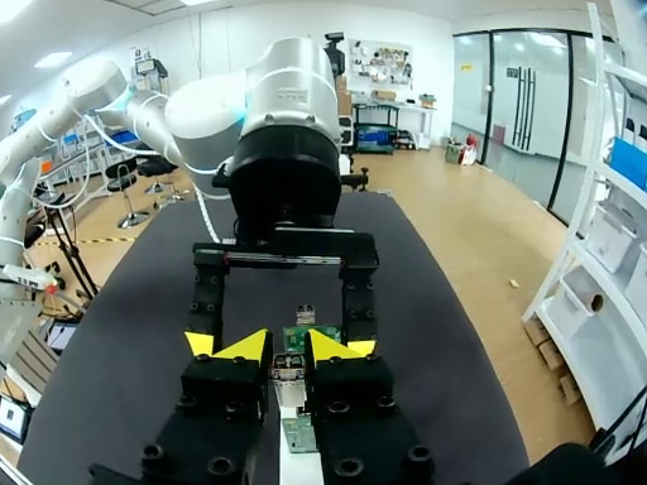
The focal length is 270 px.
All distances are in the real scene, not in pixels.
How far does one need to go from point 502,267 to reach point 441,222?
25.77 inches

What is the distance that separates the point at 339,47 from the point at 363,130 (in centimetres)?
126.8

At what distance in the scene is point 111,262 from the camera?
1.605m

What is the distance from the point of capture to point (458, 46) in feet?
10.248

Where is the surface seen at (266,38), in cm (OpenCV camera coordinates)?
(-69.8, -273.8, 274.4)

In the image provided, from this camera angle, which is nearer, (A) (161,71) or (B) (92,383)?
(B) (92,383)

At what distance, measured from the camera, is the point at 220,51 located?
8.936ft

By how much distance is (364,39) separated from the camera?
295.3 cm

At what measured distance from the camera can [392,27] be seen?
2.879m

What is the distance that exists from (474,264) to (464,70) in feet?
11.821

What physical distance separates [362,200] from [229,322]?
0.489 m

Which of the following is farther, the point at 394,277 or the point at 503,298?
the point at 503,298

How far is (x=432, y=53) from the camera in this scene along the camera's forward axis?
3182 mm

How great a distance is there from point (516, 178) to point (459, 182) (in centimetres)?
110.2

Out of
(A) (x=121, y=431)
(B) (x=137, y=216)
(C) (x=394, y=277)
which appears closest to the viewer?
(A) (x=121, y=431)

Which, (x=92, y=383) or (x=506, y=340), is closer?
(x=92, y=383)

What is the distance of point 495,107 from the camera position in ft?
9.881

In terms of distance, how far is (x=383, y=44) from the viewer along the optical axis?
118.49 inches

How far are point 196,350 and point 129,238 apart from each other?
7.762 ft

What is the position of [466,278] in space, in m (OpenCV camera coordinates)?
(0.913, 0.229, 1.510)

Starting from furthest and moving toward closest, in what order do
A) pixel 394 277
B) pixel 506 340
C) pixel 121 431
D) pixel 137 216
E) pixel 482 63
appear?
pixel 482 63
pixel 137 216
pixel 506 340
pixel 394 277
pixel 121 431

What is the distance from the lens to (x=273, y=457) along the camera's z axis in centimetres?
21.2

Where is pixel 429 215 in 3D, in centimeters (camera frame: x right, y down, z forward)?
(90.8, -22.7, 216.2)
